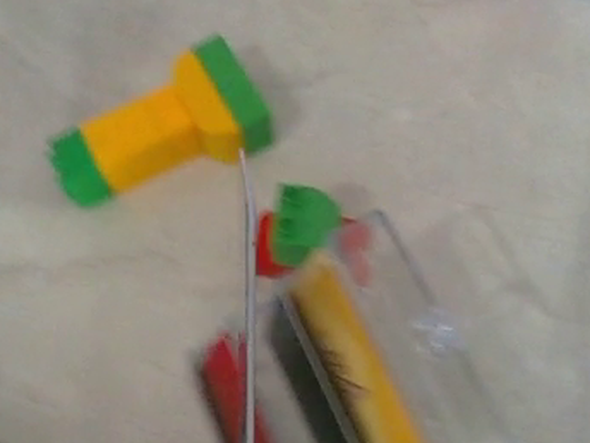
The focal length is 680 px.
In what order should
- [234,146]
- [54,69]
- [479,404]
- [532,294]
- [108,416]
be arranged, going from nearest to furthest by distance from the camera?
[479,404]
[108,416]
[532,294]
[234,146]
[54,69]

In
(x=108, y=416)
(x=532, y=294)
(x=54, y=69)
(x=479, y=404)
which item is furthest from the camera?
(x=54, y=69)

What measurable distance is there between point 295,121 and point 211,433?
0.612ft

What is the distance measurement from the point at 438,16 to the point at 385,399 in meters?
0.275

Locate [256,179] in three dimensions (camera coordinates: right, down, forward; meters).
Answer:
(-0.023, -0.023, 0.389)

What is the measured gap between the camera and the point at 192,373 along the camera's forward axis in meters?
0.340

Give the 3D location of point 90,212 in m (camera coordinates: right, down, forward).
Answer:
(-0.119, -0.005, 0.384)

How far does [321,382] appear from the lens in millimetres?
271

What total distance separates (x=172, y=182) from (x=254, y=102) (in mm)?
66

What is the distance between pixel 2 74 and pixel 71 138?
0.102 meters

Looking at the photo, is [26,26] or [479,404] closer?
[479,404]

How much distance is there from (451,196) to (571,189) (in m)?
0.064

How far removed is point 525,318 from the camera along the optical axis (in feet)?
1.142

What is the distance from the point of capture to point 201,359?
34.3cm

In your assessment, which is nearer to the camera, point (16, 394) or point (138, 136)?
point (16, 394)

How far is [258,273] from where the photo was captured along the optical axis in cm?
36.3

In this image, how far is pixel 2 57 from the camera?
1.431 ft

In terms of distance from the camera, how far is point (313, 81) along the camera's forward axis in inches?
16.44

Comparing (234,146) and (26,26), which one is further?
(26,26)

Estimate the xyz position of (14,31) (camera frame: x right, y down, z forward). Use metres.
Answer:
(-0.186, -0.125, 0.445)

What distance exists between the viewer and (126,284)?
1.192ft

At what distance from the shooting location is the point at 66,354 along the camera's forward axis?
34.7cm

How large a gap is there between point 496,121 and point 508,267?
90 mm
